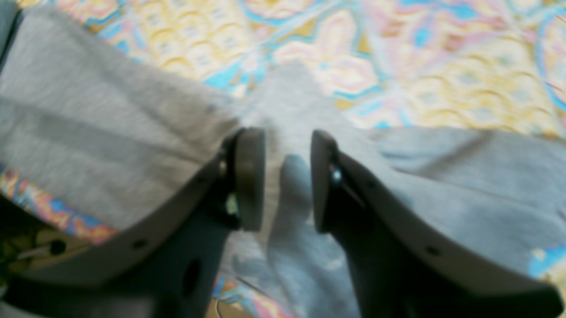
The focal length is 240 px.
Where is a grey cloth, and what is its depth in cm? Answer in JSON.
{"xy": [115, 127], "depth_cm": 20.6}
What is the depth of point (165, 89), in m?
0.198
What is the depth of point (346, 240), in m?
0.089
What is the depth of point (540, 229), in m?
0.152
